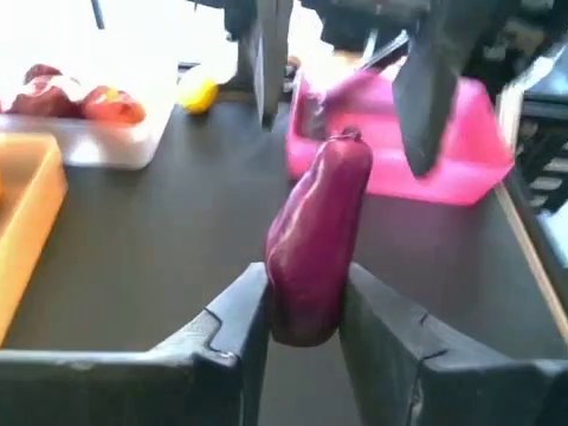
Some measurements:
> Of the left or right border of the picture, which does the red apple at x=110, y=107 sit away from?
right
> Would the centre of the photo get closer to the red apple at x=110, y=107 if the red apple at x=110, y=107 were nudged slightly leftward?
no
